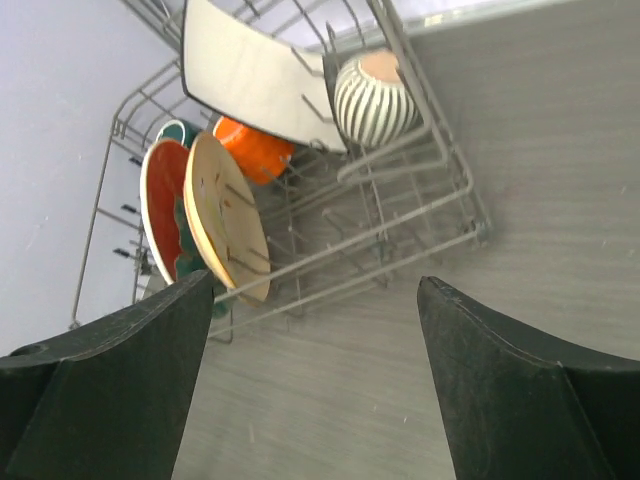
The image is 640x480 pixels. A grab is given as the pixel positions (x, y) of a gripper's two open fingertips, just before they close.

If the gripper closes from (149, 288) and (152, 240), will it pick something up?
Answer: Yes

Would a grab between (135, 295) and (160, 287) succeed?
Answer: No

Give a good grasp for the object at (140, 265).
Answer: [[148, 289], [153, 239]]

